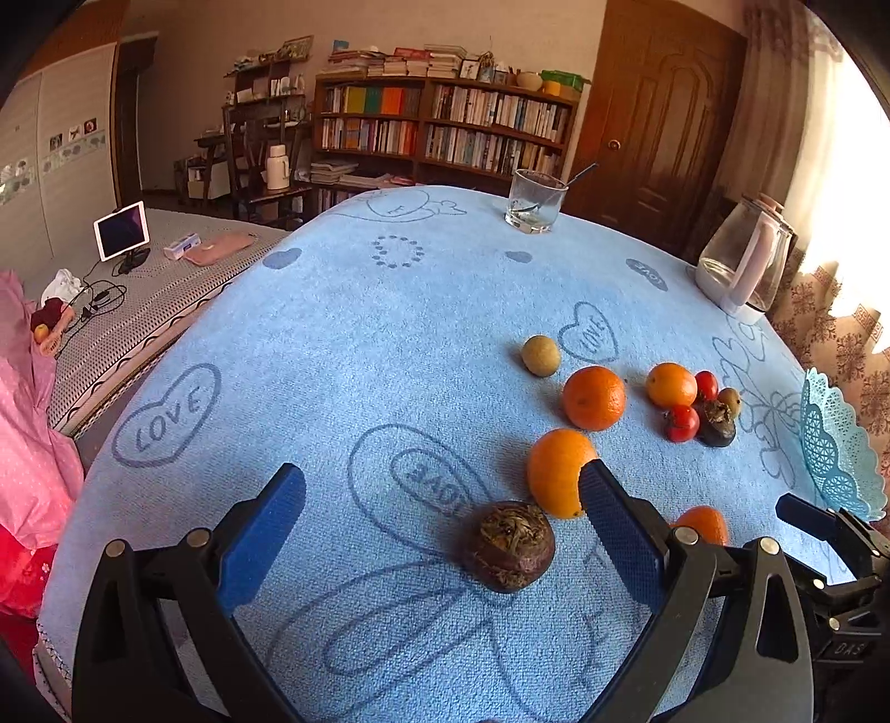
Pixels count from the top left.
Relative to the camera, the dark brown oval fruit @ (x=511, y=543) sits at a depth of 12 cm.
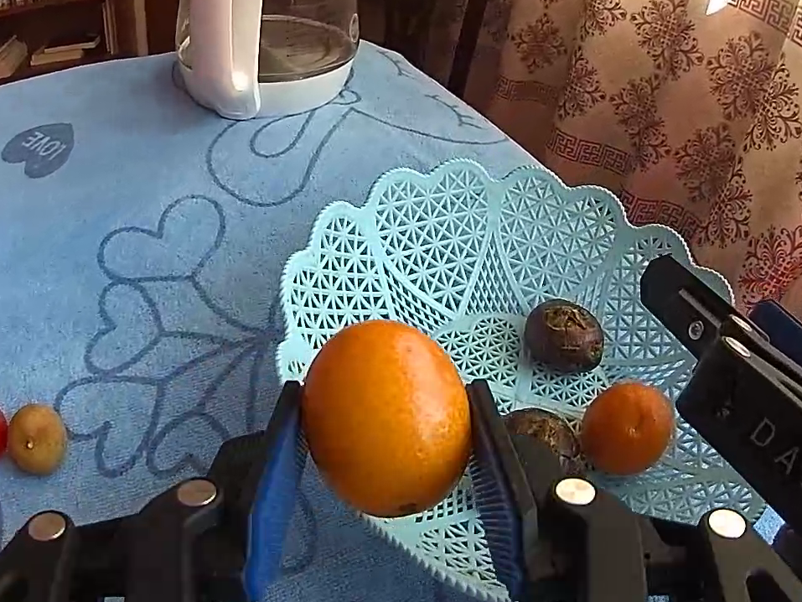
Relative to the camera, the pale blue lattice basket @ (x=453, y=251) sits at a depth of 26 cm.
